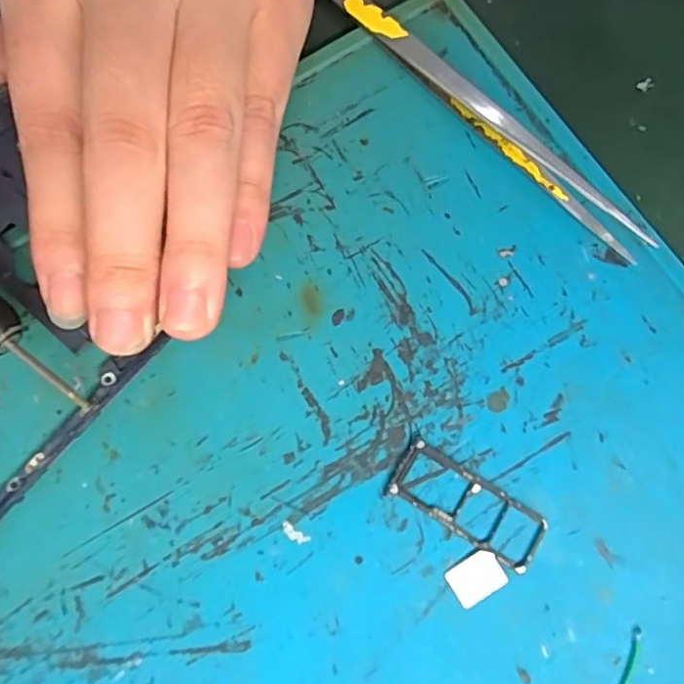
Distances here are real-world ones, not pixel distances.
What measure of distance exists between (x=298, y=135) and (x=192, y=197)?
46 millimetres

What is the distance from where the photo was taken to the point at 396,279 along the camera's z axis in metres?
0.16

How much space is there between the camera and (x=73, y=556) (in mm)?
150

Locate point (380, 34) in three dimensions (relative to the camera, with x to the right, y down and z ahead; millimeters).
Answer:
(12, -94, 166)

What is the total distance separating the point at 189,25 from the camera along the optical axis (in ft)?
0.43

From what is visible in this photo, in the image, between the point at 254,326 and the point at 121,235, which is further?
the point at 254,326

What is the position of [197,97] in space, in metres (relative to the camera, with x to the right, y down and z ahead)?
(-0.035, -0.059, 0.132)

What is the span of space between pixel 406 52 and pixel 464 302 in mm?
78

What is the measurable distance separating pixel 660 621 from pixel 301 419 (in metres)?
0.10

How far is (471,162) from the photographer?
16.2cm

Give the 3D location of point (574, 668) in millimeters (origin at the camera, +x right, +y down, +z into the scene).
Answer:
(55, 76, 140)

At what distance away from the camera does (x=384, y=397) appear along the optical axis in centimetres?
15.2

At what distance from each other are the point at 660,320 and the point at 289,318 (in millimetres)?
100

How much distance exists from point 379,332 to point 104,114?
0.281 feet

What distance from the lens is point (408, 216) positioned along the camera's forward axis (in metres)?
0.16

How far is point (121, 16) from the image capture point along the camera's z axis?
125 mm

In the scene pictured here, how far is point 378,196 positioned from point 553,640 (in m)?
0.12

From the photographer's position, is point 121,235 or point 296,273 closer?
point 121,235

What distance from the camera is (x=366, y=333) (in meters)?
0.16

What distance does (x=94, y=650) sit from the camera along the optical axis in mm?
146
